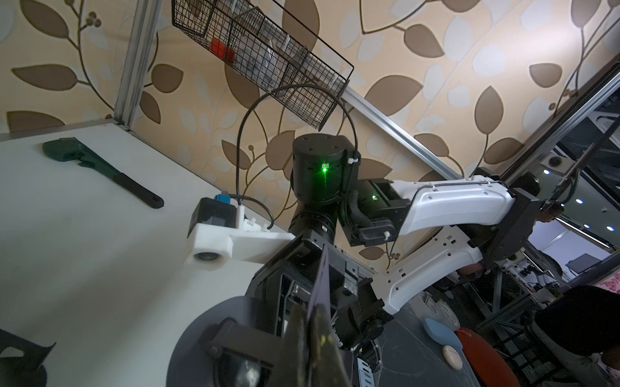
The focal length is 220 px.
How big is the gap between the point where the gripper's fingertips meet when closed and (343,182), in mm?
165

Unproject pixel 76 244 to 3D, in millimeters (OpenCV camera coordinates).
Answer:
(-365, 75, 338)

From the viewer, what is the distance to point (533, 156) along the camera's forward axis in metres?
0.587

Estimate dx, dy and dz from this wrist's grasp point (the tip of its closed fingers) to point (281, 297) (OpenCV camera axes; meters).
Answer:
(-0.023, 0.029, 0.080)

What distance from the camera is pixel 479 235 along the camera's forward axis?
351mm

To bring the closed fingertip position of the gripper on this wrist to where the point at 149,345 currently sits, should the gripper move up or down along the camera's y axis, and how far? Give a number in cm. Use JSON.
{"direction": "down", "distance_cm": 14.9}

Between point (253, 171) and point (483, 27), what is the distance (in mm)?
695

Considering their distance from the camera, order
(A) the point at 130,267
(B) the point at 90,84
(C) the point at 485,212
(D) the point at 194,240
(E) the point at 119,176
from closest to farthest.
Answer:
(D) the point at 194,240, (C) the point at 485,212, (A) the point at 130,267, (E) the point at 119,176, (B) the point at 90,84

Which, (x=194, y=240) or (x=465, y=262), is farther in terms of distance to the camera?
(x=465, y=262)

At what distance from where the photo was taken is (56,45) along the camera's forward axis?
1.387 feet

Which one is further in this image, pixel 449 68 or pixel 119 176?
pixel 449 68

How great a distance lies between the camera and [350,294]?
0.190 metres

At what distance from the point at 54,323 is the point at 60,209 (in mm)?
187

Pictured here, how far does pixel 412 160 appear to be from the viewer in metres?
0.648

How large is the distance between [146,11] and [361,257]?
0.921 metres

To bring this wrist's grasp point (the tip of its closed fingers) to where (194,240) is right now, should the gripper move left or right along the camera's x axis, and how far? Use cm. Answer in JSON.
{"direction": "left", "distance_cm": 8.7}

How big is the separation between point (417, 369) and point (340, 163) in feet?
2.001

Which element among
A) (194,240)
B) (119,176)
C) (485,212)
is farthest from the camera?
(119,176)

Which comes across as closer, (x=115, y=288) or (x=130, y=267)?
(x=115, y=288)

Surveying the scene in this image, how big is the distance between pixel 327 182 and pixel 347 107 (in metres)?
0.439

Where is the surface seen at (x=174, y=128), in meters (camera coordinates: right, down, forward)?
(-0.420, -0.189, 0.673)

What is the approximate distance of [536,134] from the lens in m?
0.587

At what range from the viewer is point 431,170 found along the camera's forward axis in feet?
2.139

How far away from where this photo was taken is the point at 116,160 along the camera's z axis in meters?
0.503

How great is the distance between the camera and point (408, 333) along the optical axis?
2.125 feet

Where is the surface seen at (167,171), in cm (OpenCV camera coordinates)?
(-37.3, -5.3, 56.8)

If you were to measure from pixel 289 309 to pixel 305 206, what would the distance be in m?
0.107
